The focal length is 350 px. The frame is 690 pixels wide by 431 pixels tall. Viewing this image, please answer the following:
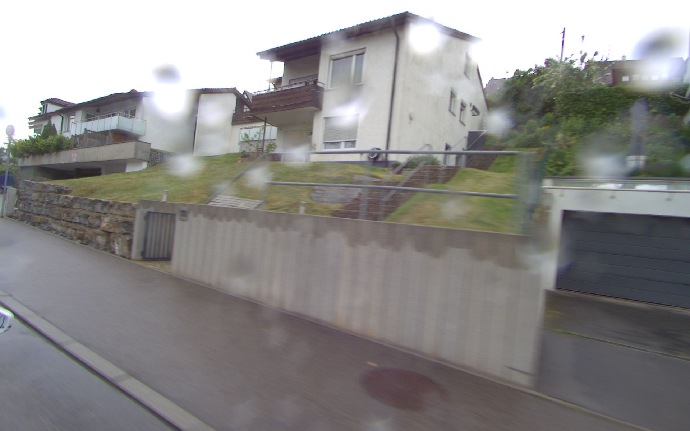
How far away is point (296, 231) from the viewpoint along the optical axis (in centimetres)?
520

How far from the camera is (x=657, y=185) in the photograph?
867 centimetres

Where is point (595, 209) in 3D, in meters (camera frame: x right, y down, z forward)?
(6.48, -0.39, 9.23)

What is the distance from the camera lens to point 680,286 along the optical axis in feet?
28.0

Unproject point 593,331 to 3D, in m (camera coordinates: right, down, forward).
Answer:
(3.85, 1.60, 5.52)

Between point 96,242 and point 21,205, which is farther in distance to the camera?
point 21,205

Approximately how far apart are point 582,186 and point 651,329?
173 inches

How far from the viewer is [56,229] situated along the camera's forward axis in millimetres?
10490

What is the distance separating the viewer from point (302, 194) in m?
8.73

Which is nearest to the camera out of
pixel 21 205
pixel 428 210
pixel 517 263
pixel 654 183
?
pixel 517 263

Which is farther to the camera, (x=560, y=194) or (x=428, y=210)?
(x=560, y=194)

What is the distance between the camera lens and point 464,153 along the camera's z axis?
4.21 metres

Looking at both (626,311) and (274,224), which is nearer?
(274,224)

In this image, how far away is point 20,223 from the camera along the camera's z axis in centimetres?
1167

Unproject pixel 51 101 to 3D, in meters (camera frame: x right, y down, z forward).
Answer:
(-36.18, -14.60, 43.41)

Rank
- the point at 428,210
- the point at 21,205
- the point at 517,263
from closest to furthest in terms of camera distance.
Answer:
the point at 517,263 < the point at 428,210 < the point at 21,205

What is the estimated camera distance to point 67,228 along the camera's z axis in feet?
33.5

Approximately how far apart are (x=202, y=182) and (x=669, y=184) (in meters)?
12.2

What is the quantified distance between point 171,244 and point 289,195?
2.90 meters

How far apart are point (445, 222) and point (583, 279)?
6373 millimetres

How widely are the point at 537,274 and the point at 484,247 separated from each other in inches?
22.1

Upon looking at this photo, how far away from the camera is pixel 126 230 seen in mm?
7929

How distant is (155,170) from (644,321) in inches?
684
